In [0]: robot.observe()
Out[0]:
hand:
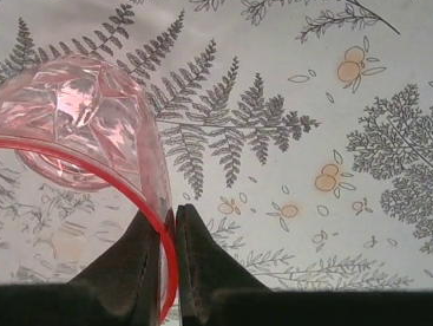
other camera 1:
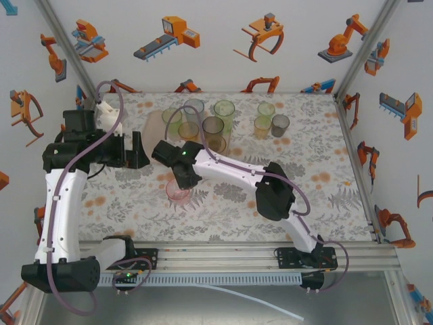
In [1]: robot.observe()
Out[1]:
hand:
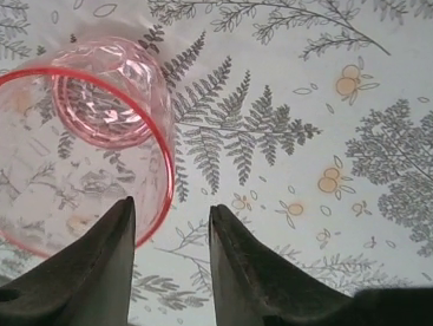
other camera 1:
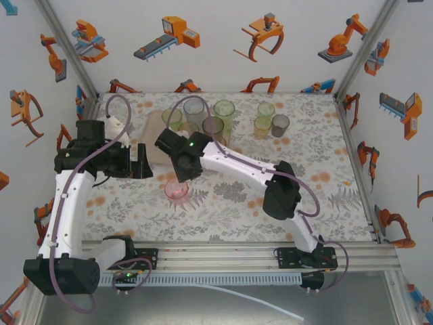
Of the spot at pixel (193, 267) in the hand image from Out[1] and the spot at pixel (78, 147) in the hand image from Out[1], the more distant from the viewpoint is the spot at pixel (193, 267) in the hand image from Out[1].
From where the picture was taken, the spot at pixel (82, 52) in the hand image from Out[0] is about 196 mm away.
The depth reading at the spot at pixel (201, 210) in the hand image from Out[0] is 246 mm.
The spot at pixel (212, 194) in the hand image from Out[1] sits 279 mm from the camera.
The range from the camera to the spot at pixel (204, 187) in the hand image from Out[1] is 276 mm.
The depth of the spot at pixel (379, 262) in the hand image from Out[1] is 302 mm.
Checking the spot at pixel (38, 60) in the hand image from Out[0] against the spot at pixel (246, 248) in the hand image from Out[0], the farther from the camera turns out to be the spot at pixel (246, 248) in the hand image from Out[0].
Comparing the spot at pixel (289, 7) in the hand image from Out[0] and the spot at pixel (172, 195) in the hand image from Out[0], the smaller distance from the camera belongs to the spot at pixel (289, 7) in the hand image from Out[0].
